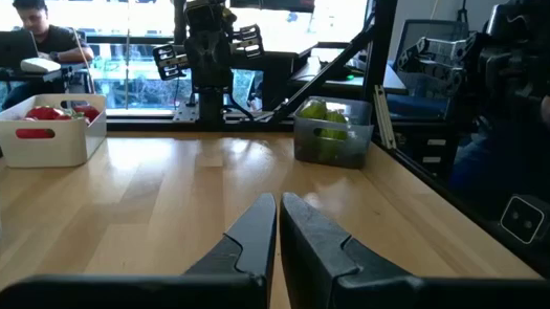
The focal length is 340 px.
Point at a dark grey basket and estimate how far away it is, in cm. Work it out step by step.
Position in the image: (330, 152)
Opposite edges: (295, 128), (371, 136)
Size in the image = sqrt((371 - 295)^2 + (136 - 128)^2) = 76 px
Actual size: about 13.0 cm
Depth = focal length * actual size / size in the image = 340 * 13.0 / 76 = 58.2 cm
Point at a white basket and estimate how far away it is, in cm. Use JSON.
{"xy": [67, 150], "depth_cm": 55.7}
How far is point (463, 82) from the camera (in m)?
0.730
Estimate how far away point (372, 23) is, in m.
0.720
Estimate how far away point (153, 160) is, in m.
0.609
